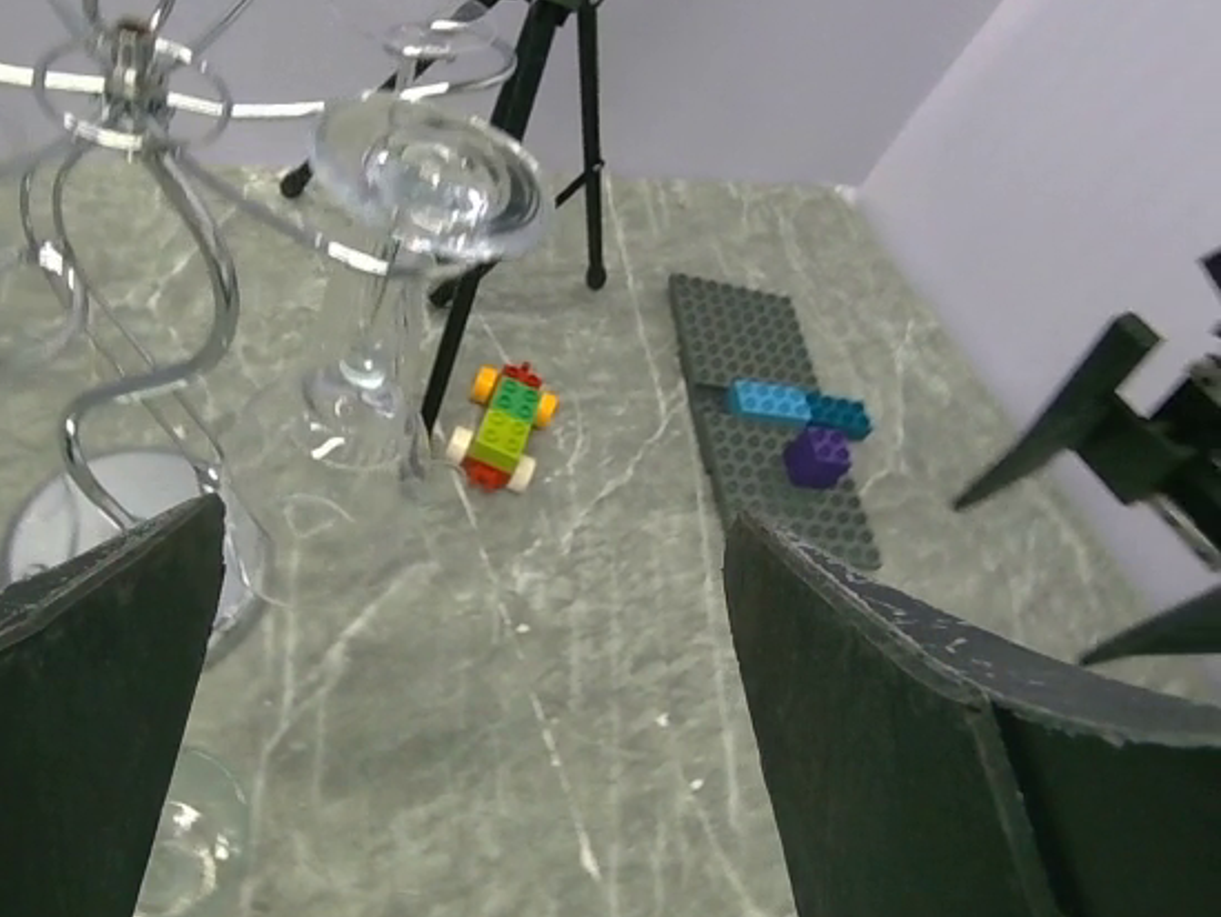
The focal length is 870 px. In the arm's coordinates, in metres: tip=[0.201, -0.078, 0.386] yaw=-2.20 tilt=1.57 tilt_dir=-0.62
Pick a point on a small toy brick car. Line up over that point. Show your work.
Small toy brick car: pixel (493, 458)
Going straight down, the gripper lands at: (264, 912)
Gap right in the image ≈ 0.098 m
Gap up in the image ≈ 0.274 m
Image right, in the arm's axes = (cos(yaw), sin(yaw)) = (cos(-2.20), sin(-2.20)) = (-0.589, -0.808)
Image up, in the arm's axes = (-sin(yaw), cos(yaw)) = (0.808, -0.589)
Move = gap right × image right + gap up × image up = 0.098 × (-0.589, -0.808) + 0.274 × (0.808, -0.589) = (0.164, -0.241) m
Goal = tip + move = (0.201, -0.078) + (0.164, -0.241) = (0.365, -0.319) m
Length of the move = √(0.164² + (-0.241)²) = 0.292 m
Lined up to begin with (within 0.02 m)? 0.292 ≥ 0.02, so no
